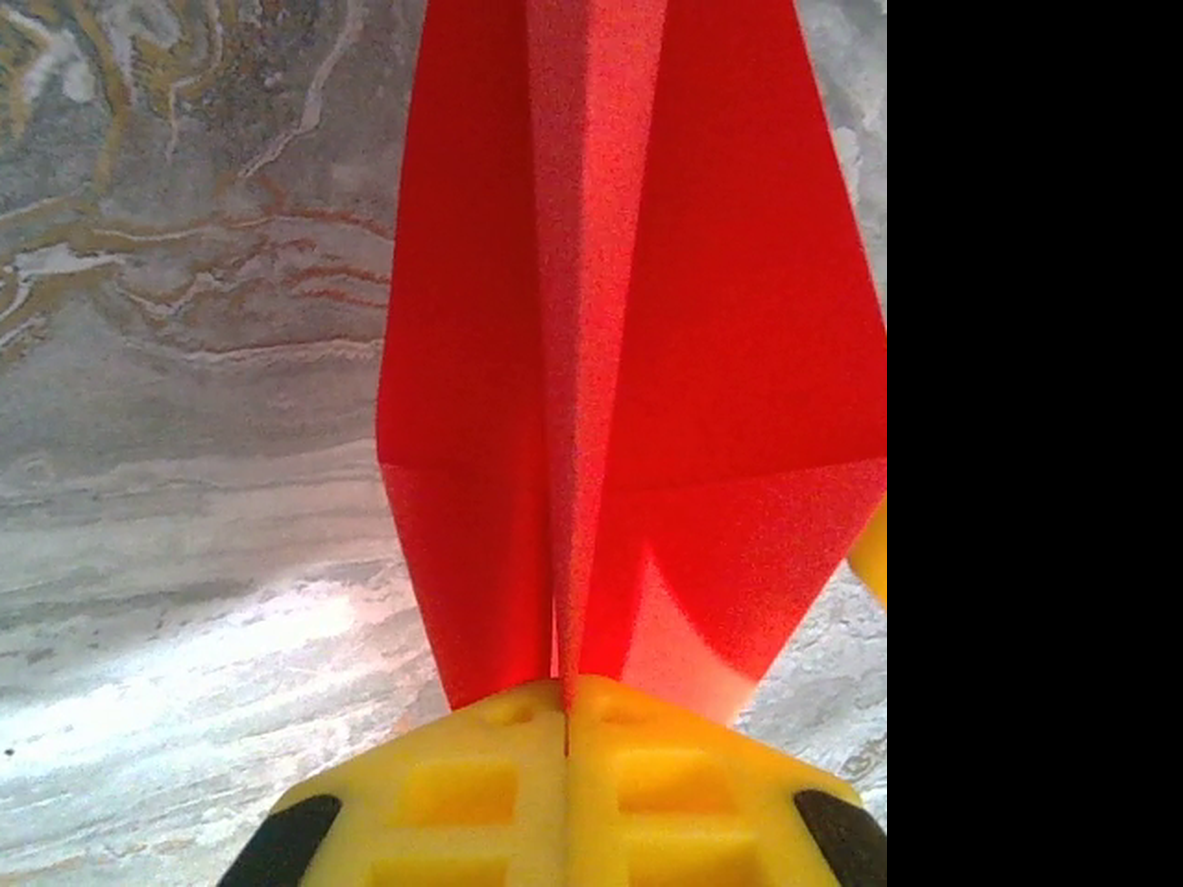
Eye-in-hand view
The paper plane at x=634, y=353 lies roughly 4.7 cm from the fingertips.
